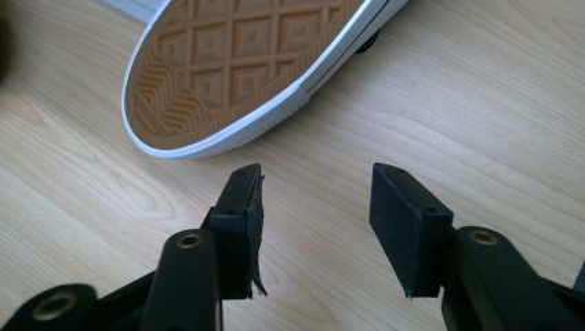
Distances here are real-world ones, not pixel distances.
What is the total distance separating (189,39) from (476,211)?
0.621ft

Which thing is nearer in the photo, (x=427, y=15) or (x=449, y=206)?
(x=449, y=206)

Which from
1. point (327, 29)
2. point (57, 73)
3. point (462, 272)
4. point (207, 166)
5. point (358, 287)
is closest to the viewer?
point (462, 272)

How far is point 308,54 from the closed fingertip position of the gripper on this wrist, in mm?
64

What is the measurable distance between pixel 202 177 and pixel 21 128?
0.14 metres

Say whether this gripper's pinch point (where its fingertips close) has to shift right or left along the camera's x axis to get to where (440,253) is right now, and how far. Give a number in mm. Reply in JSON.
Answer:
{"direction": "right", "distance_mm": 28}

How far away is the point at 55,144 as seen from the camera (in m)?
0.21

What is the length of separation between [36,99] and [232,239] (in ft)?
0.75

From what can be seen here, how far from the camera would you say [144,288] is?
0.07 metres

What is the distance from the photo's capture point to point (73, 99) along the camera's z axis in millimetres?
212

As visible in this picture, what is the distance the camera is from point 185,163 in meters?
0.20

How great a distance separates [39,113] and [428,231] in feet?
0.85

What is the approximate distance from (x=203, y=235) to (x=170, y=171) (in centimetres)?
13.8

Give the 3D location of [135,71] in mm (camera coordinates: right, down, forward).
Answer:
(-89, -54, 170)

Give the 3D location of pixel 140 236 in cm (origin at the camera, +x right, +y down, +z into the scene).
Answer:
(-9.7, 4.5, 19.0)

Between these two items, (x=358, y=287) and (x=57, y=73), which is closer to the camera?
(x=358, y=287)

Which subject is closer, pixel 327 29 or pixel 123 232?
pixel 327 29

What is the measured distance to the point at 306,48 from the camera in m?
0.14

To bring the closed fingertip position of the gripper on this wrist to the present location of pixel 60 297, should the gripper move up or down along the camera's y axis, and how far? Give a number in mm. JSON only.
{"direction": "down", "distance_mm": 18}

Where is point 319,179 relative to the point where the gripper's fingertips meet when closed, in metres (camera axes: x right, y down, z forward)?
(0.008, 0.003, 0.075)

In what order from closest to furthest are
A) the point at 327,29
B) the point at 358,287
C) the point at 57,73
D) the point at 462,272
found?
1. the point at 462,272
2. the point at 327,29
3. the point at 358,287
4. the point at 57,73

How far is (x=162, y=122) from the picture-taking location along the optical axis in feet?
0.54

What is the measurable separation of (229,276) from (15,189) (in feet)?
0.70

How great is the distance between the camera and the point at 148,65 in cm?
16.7

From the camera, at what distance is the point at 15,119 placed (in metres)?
0.21

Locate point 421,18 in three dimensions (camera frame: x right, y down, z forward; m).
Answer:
(0.087, -0.099, 0.201)

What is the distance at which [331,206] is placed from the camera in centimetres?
18.4
